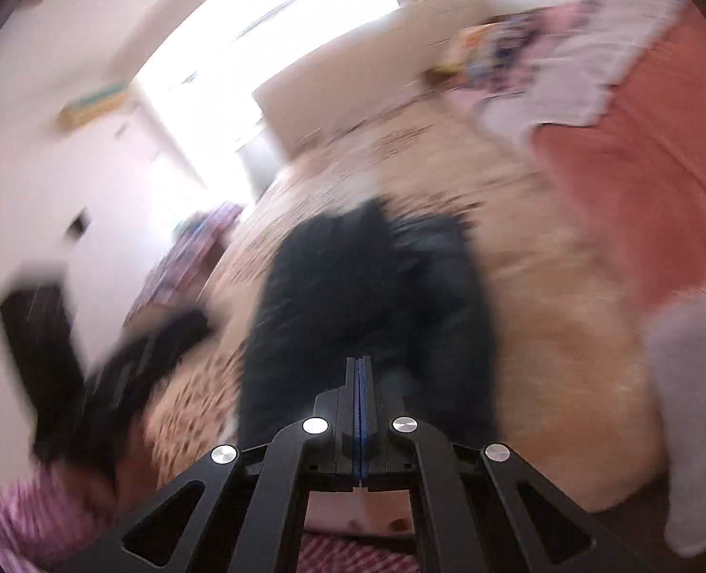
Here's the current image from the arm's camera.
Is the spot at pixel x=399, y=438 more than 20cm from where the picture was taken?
No.
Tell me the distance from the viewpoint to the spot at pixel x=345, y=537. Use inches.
~8.0in.
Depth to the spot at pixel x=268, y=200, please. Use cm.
~122.5cm.
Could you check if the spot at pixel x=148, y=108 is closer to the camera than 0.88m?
No.
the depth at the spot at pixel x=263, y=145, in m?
~3.244m.
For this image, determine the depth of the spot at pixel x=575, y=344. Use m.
~0.218m.
